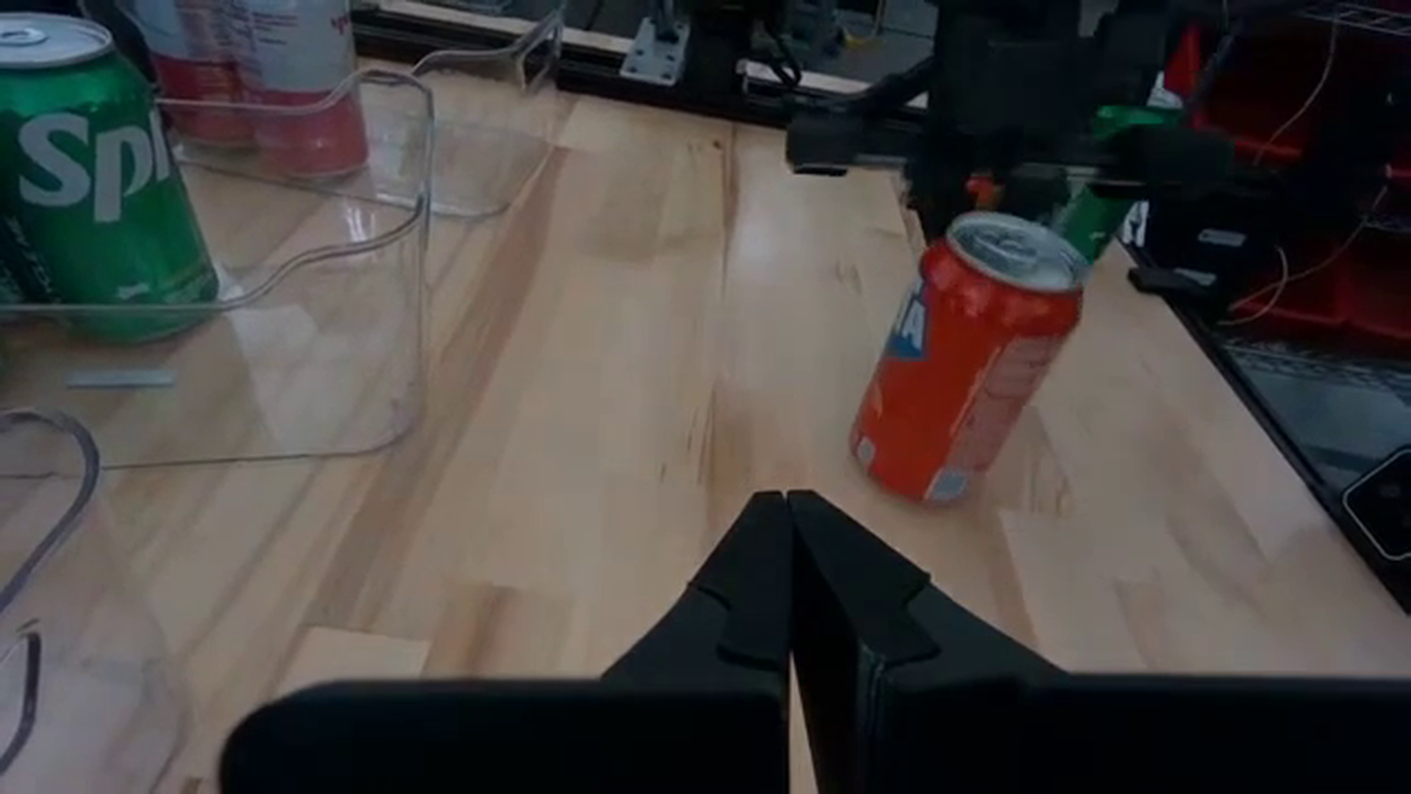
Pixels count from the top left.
Along its longest axis, the red can @ <986, 320> measures 12.8 cm.
A grasp on the red can @ <986, 320> requires a jaw opening of about 6.1 cm.
